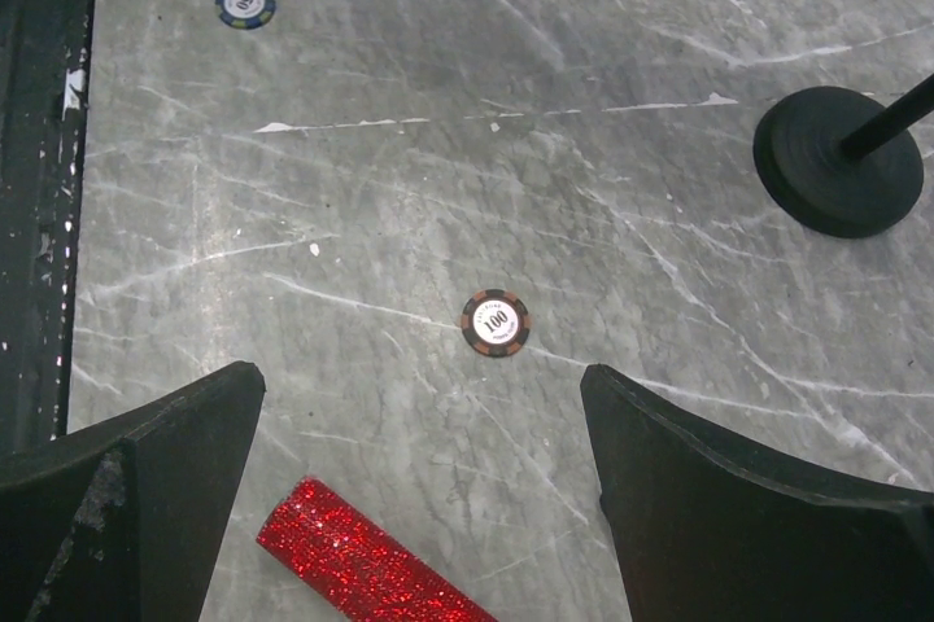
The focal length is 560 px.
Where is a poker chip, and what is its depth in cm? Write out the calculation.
Pixel: (494, 323)
Edge pixels: (471, 298), (521, 348)
Size in pixels = sqrt((521 - 471)^2 + (348 - 298)^2) = 71 px
True size ≈ 4.0 cm
Depth = focal length * true size / size in pixels = 560 * 4.0 / 71 = 31.5 cm
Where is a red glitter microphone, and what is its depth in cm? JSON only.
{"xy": [319, 537], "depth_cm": 25.2}
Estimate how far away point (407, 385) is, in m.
0.312
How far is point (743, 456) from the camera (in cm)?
8.5
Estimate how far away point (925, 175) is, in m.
0.386
